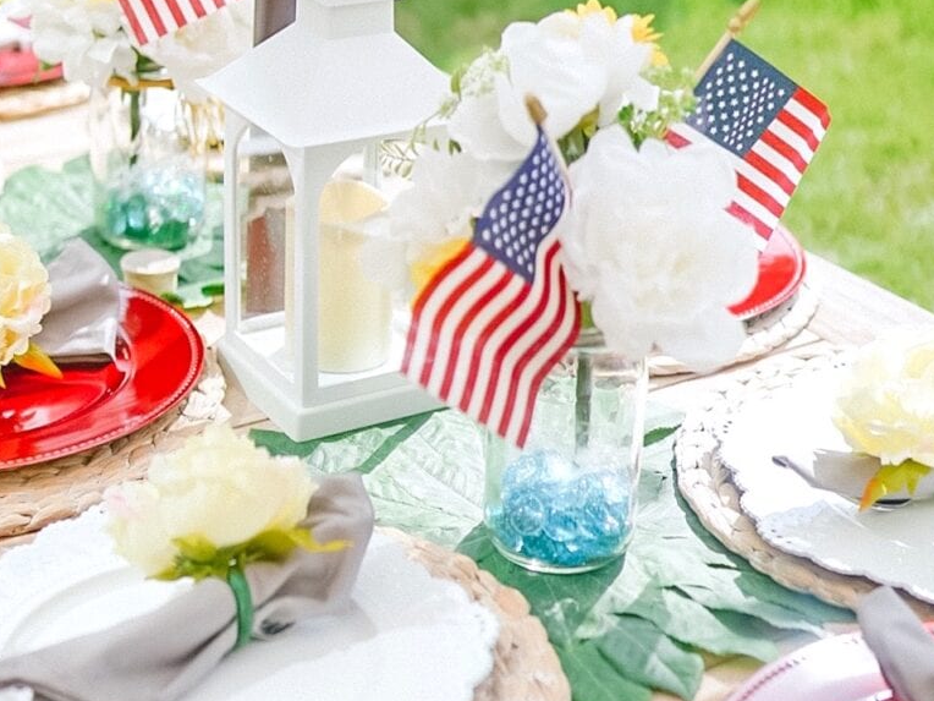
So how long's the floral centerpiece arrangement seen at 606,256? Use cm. 28 centimeters
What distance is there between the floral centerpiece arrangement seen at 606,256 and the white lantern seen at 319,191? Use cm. 26 centimeters
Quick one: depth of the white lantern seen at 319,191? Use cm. 162 centimeters
